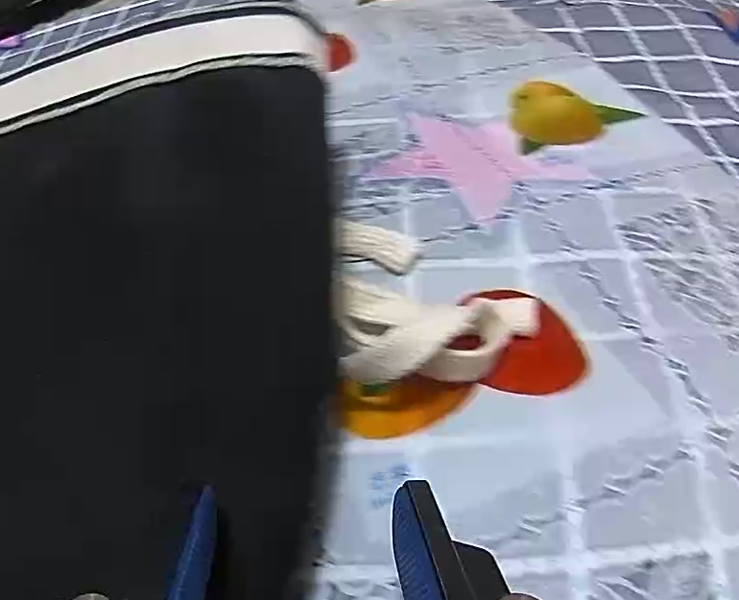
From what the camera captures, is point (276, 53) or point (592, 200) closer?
point (276, 53)

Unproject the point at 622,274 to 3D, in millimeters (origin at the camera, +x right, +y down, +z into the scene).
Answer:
(95, -11, 208)

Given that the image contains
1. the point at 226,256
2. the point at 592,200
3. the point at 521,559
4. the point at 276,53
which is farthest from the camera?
the point at 592,200

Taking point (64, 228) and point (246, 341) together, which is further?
point (64, 228)

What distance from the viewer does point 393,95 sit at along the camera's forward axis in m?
0.312

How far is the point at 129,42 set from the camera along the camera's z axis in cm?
22.9

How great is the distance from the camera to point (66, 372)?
0.146m

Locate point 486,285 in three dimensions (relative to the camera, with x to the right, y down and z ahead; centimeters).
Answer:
(4.2, -0.5, 20.9)

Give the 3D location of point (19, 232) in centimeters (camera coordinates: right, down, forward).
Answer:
(-12.0, -2.6, 17.9)

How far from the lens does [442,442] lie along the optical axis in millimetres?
167

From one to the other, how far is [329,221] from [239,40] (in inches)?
4.09

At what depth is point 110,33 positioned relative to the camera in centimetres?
46.0

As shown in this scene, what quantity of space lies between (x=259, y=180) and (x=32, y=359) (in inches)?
3.38

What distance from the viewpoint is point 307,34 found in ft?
0.746

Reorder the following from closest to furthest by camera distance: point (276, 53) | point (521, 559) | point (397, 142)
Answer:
point (521, 559) < point (276, 53) < point (397, 142)

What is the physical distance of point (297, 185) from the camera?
6.80 inches

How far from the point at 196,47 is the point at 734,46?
1.195 feet

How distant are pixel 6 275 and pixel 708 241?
266 millimetres

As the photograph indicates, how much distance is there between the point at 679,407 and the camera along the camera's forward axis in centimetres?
16.5

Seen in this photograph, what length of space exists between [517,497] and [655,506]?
0.041 m

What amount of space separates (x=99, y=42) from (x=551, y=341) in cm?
23.0

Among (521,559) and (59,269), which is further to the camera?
(59,269)

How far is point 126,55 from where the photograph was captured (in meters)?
0.226
